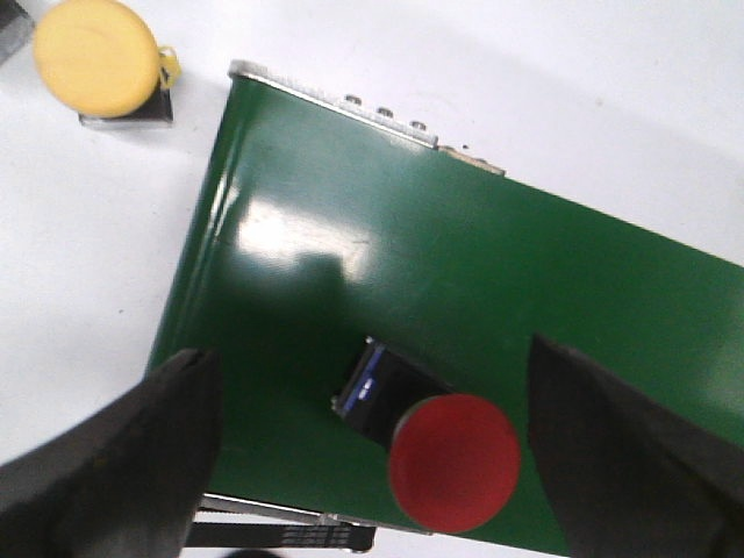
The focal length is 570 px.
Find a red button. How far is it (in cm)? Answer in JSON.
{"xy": [456, 448], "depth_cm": 16.0}
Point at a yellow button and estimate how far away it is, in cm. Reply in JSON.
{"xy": [97, 57], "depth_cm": 18.9}
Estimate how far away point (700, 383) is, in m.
0.27
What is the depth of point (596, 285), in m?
0.25
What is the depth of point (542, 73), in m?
0.31
